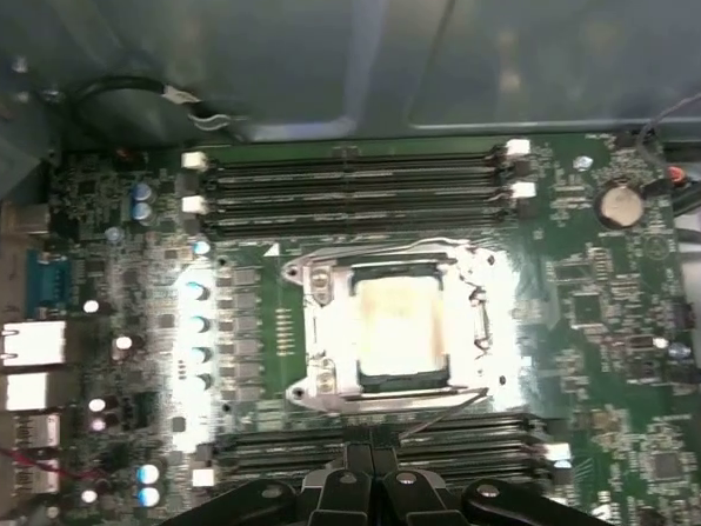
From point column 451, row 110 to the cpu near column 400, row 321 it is 99 mm.
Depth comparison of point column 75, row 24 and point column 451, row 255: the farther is point column 451, row 255.
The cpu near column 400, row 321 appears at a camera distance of 212 mm.
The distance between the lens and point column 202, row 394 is 209 mm.
